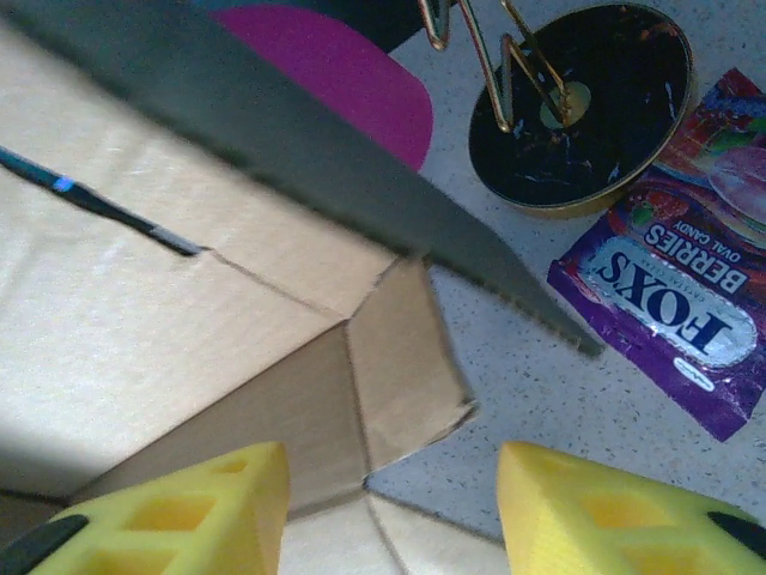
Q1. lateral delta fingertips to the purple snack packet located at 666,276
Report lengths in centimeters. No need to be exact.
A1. Right 15 centimeters.

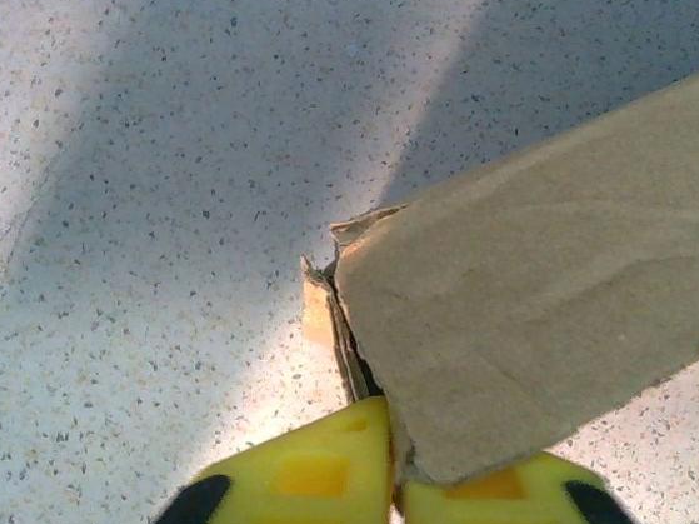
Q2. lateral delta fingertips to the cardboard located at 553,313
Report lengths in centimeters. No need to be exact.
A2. Right 3 centimeters.

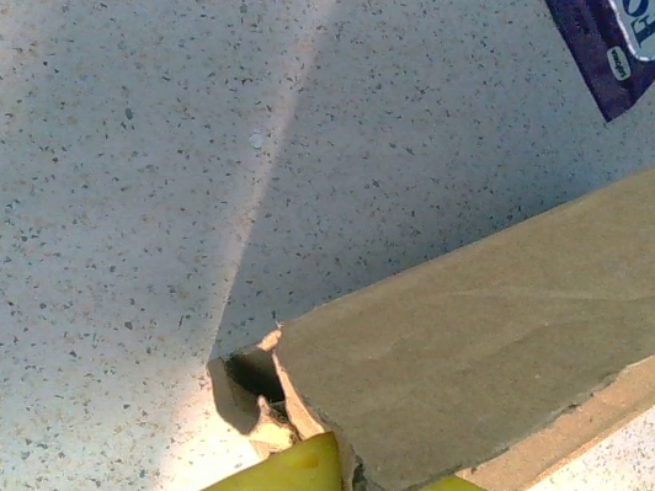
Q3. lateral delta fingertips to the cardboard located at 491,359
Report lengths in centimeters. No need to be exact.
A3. Right 3 centimeters.

